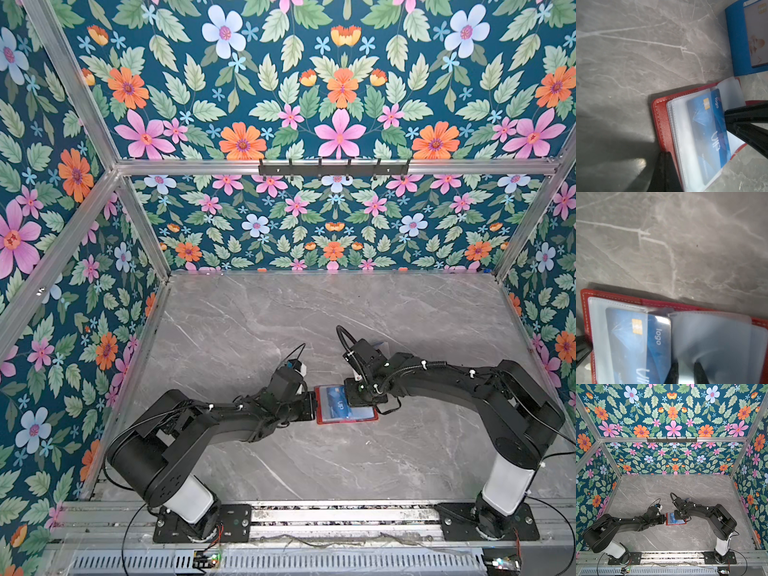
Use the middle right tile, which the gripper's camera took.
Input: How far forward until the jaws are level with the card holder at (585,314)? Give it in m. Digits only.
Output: 0.031
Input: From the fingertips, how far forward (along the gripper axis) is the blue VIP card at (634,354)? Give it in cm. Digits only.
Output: 0.8
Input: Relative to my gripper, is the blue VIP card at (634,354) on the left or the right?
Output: left
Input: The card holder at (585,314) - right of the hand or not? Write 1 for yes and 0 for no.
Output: 0
